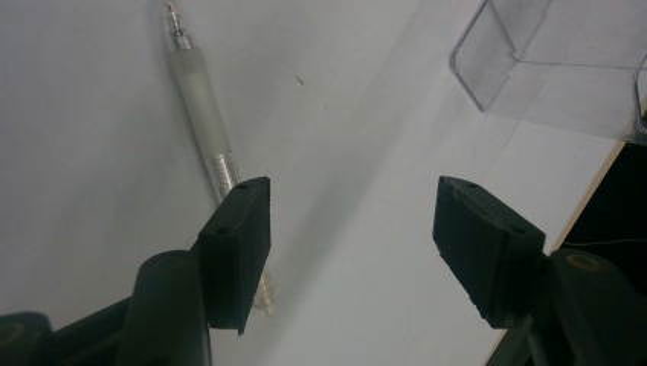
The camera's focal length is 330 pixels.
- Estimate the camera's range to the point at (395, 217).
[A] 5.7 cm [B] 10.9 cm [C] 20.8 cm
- [C]
